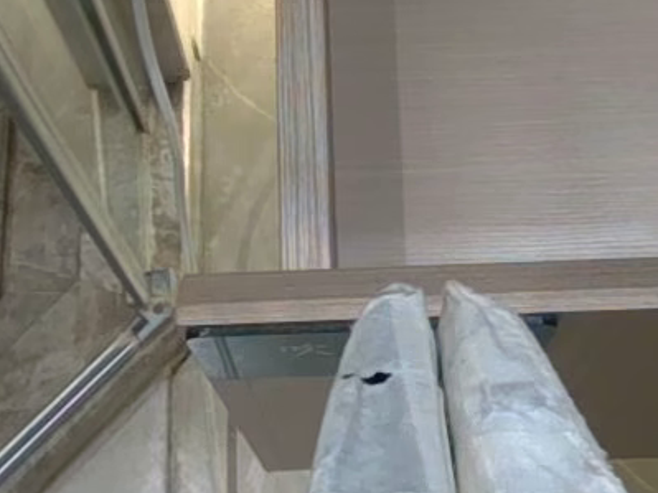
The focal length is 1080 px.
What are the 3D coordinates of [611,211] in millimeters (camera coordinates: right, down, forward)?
(131, -15, 505)

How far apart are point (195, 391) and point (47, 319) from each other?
0.374 ft

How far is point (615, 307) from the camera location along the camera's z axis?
29.8 centimetres

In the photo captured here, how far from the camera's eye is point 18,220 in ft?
2.574

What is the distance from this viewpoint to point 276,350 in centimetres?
31.1

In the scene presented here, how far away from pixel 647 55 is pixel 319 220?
0.242m

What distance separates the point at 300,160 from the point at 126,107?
0.388m

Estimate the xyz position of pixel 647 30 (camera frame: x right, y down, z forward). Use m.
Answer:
(0.156, -0.105, 0.540)

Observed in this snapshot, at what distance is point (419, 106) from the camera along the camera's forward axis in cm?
52.9

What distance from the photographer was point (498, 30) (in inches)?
21.36

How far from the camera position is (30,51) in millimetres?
508

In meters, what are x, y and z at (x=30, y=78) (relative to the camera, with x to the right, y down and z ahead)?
(-0.135, -0.074, 0.494)

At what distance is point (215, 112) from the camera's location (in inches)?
32.71

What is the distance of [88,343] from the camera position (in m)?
0.728

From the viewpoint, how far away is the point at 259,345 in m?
0.308
